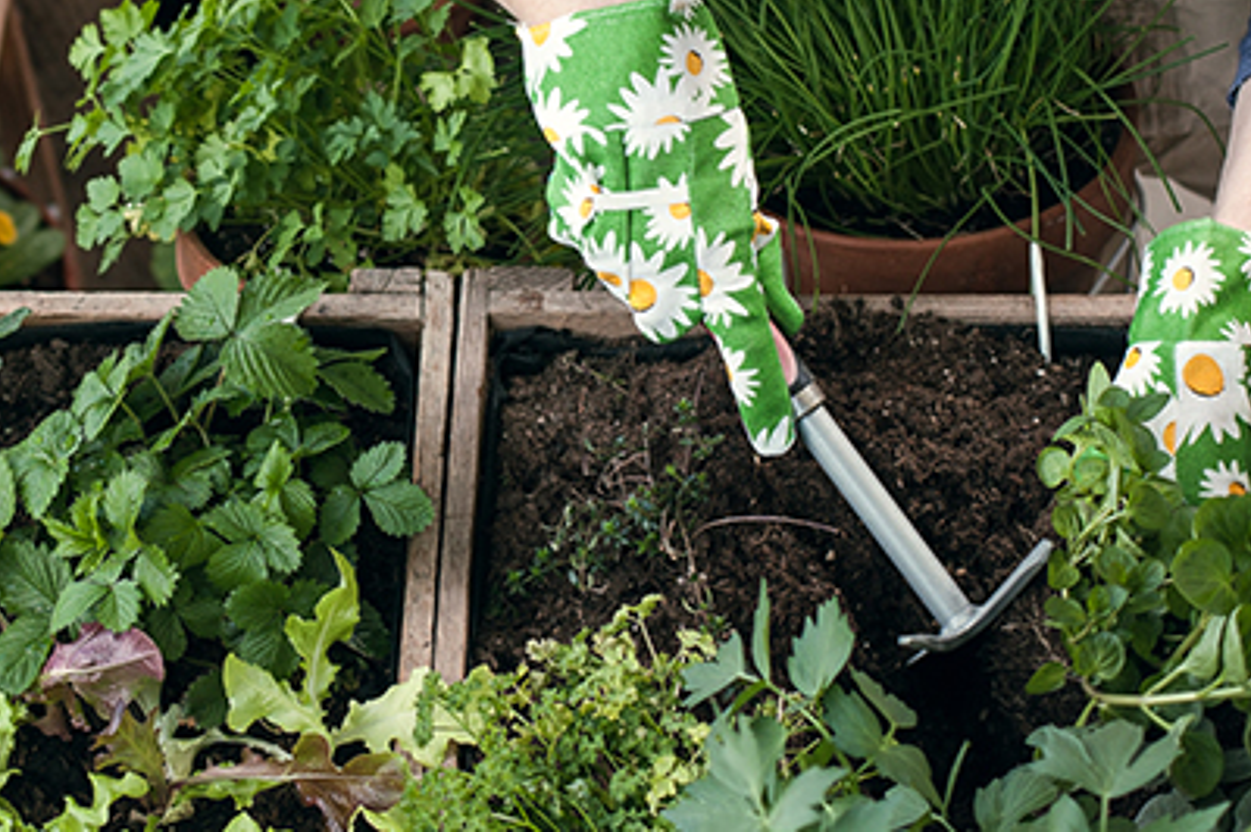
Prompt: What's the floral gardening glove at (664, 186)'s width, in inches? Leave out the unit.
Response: 4.1

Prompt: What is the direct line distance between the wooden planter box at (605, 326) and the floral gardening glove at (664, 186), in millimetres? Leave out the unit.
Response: 111

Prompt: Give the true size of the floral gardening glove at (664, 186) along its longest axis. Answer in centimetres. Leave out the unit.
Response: 23.1

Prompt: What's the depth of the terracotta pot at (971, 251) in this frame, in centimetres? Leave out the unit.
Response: 128.2

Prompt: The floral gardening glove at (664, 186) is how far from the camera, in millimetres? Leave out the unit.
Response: 1191

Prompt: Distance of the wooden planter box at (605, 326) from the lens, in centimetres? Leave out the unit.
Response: 127.5

